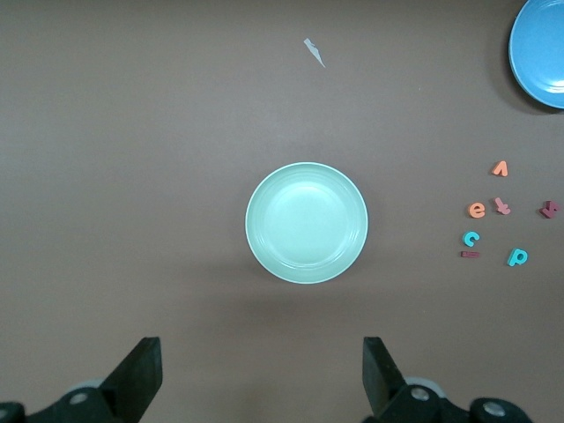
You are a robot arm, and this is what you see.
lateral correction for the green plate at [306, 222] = Right.
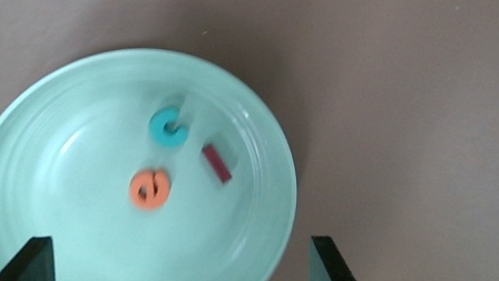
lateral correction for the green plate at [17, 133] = Left.
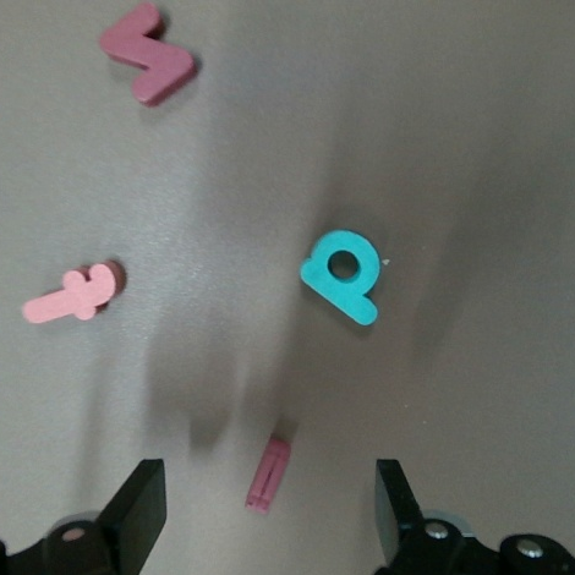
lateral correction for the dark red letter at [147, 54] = Left.
